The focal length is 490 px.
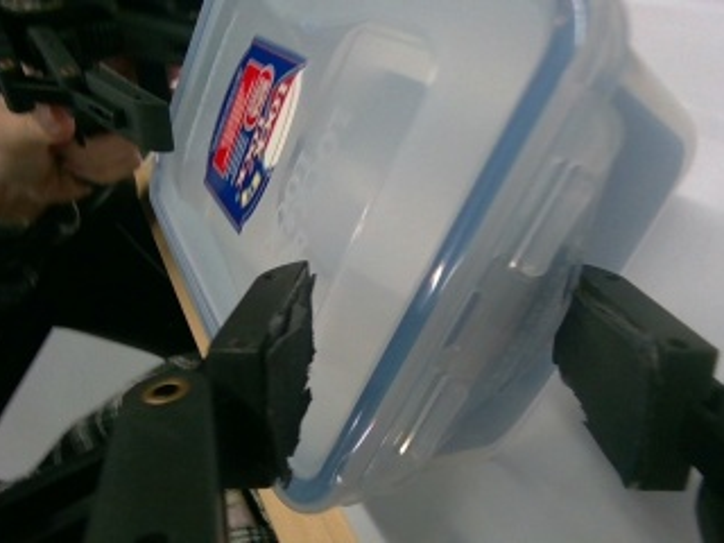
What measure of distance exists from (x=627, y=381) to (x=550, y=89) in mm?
45

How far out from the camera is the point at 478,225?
7.2cm

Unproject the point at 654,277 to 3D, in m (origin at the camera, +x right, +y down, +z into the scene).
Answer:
(0.085, 0.002, 0.137)

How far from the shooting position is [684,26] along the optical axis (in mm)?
159

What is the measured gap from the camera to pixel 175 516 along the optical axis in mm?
49

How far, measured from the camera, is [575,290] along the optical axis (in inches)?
3.51

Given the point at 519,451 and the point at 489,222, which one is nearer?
the point at 489,222

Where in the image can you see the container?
[401,170]

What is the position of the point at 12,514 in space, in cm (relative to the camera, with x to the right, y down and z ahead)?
(-4.3, 3.0, 6.3)

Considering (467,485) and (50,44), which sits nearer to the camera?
(467,485)

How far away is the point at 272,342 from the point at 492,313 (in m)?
0.036

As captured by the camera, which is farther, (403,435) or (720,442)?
(403,435)

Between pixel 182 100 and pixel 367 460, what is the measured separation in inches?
8.66

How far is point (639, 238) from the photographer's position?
5.48 inches

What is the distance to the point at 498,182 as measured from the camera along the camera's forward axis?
7.1 centimetres

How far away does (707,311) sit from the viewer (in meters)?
0.125

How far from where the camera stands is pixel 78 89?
0.701ft

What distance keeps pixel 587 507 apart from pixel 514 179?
0.103 meters
